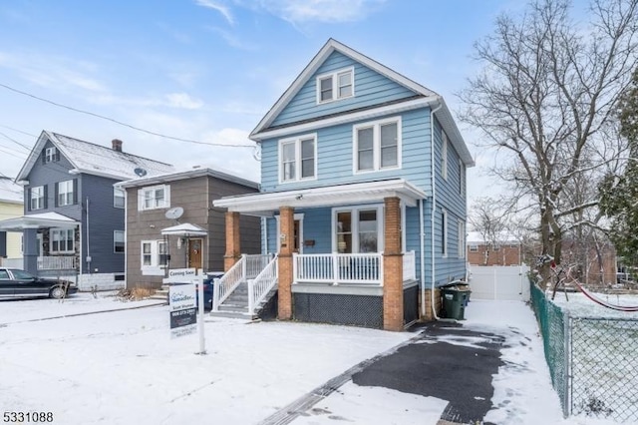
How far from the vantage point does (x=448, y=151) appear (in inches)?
551

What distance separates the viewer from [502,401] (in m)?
5.05

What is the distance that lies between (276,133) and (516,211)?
879 centimetres

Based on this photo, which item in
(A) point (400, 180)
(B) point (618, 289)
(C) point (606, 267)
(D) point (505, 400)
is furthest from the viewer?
(C) point (606, 267)

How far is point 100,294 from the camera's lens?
20266 mm

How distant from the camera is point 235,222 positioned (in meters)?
12.8

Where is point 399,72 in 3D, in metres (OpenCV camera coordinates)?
(2.44, -4.25, 12.12)

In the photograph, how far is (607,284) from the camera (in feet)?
71.0

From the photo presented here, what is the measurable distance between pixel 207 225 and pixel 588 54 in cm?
1528

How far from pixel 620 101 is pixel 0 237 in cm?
3589

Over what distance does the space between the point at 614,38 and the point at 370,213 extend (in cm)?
906

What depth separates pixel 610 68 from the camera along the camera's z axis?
12.2 metres

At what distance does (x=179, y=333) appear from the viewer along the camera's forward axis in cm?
707

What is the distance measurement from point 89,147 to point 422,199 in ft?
71.0

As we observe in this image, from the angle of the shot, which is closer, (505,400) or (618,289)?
(505,400)

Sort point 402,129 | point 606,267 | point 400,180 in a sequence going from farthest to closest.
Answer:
1. point 606,267
2. point 402,129
3. point 400,180

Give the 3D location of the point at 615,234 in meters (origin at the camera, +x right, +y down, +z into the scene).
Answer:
(6.67, 0.50, 8.98)

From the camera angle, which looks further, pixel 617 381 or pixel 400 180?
pixel 400 180

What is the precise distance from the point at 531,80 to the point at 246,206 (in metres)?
10.3

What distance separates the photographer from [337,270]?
1095 centimetres

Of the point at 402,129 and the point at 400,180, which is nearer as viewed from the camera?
the point at 400,180

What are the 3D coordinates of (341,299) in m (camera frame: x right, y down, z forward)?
(0.61, 2.36, 10.79)

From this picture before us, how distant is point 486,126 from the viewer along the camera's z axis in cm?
1480
